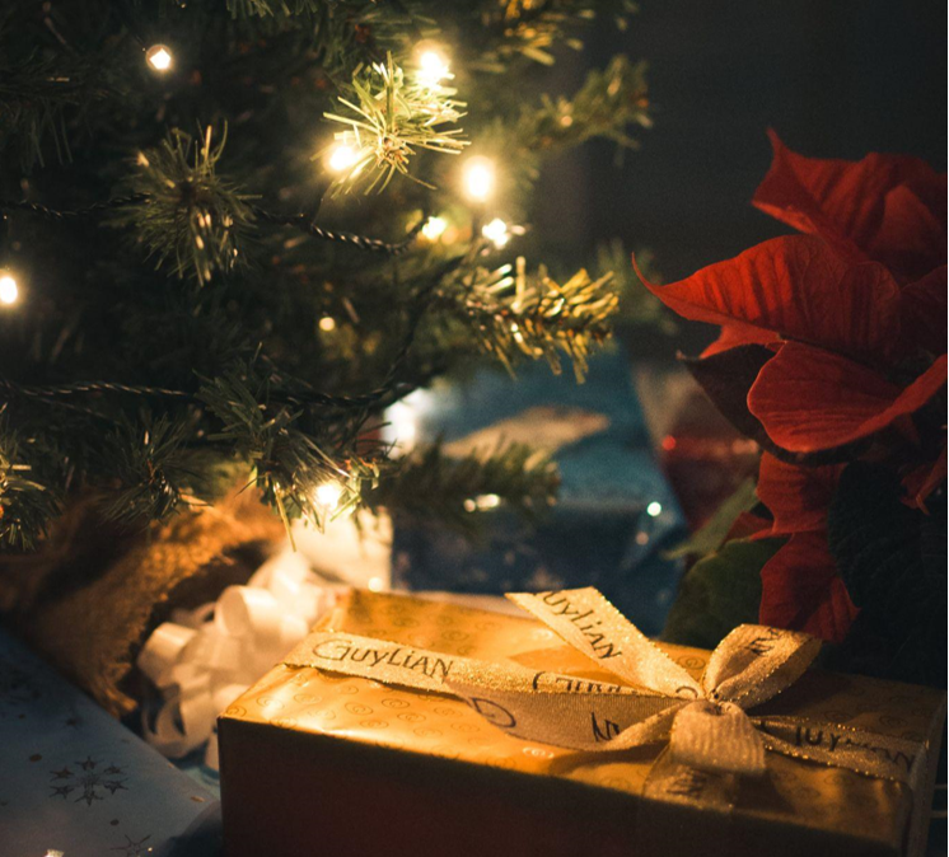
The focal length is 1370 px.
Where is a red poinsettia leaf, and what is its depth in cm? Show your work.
Location: (794, 296)
Endpoints: (639, 276), (898, 307)
Size in pixels = √((898 − 639)² + (307 − 276)²) = 261 px
Actual size ≈ 8.2 cm
Depth = focal length × actual size ÷ size in pixels = 1370 × 8.2 ÷ 261 = 43.0 cm
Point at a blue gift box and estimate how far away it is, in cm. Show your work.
Location: (588, 505)
Endpoints: (417, 429), (679, 566)
Size in pixels = √((679 − 417)² + (566 − 429)²) = 296 px
Actual size ≈ 14.7 cm
Depth = focal length × actual size ÷ size in pixels = 1370 × 14.7 ÷ 296 = 68.0 cm
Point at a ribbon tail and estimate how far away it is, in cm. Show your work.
Location: (571, 715)
Endpoints: (452, 692), (668, 727)
Size in pixels = √((668 − 452)² + (727 − 692)²) = 219 px
Actual size ≈ 6.7 cm
Depth = focal length × actual size ÷ size in pixels = 1370 × 6.7 ÷ 219 = 41.9 cm
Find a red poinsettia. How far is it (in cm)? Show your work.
Location: (827, 354)
Endpoints: (796, 624), (850, 163)
Size in pixels = √((850 − 796)² + (624 − 163)²) = 464 px
Actual size ≈ 14.7 cm
Depth = focal length × actual size ÷ size in pixels = 1370 × 14.7 ÷ 464 = 43.4 cm
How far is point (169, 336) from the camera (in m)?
0.521
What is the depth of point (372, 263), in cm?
58.0
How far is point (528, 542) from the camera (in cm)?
67.7
